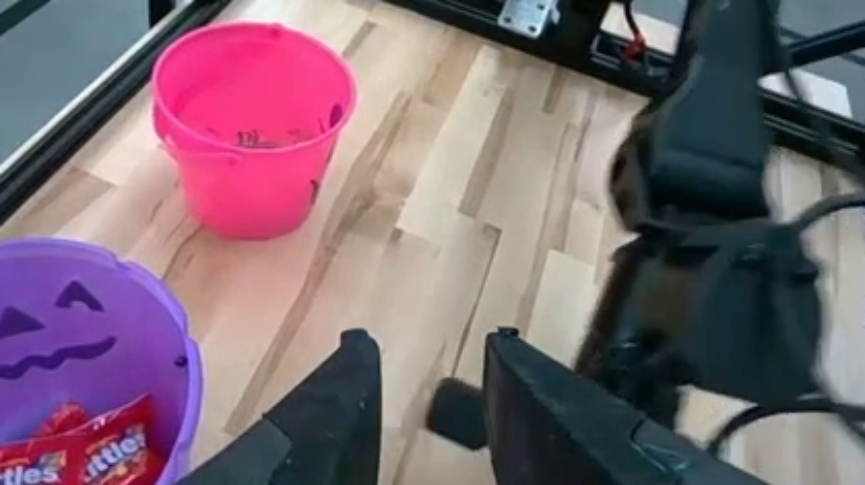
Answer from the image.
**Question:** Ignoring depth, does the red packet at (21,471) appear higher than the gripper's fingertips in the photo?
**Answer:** No

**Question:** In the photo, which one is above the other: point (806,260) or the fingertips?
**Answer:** Point (806,260)

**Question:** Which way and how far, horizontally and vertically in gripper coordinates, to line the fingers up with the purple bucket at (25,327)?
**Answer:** Left by 212 mm, down by 121 mm

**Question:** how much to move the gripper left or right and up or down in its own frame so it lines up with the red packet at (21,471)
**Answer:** Left by 208 mm, down by 192 mm

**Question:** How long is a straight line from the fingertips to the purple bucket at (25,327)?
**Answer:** Approximately 348 mm

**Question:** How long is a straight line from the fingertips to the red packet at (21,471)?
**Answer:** Approximately 352 mm

